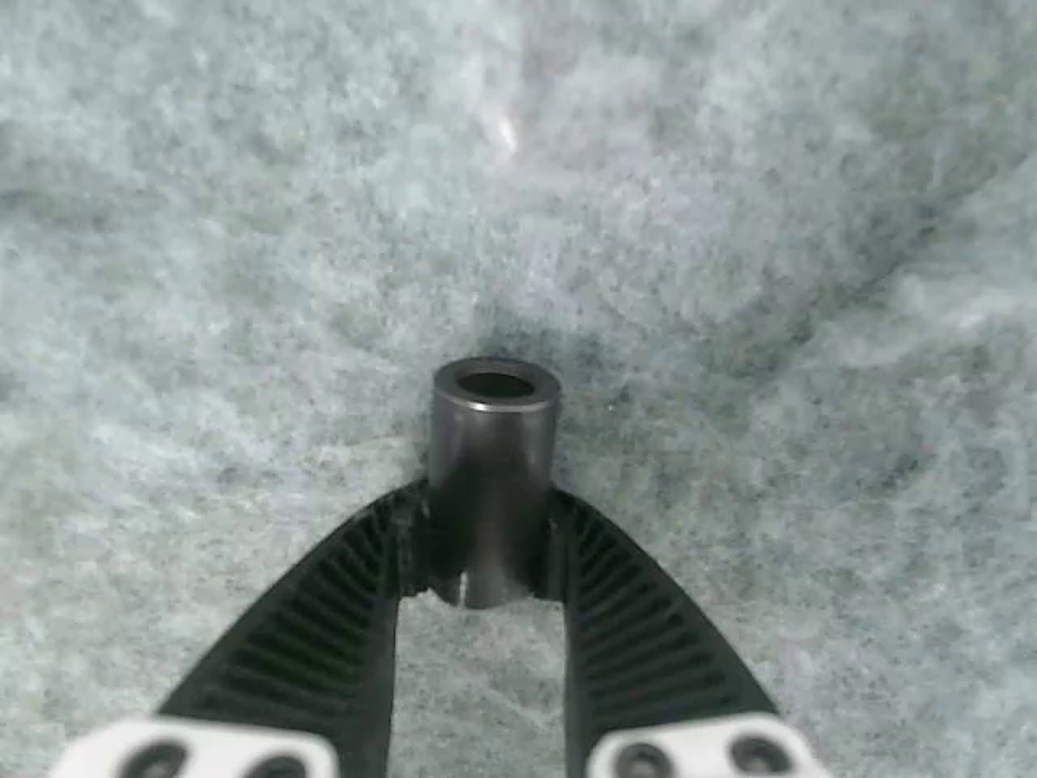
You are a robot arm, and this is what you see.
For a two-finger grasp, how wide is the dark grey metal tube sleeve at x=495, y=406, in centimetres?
About 1.8 centimetres across.
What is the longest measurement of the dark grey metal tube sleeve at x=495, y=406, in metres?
0.038 metres, roughly.
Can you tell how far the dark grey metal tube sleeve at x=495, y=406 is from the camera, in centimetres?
9.8 centimetres from the camera.
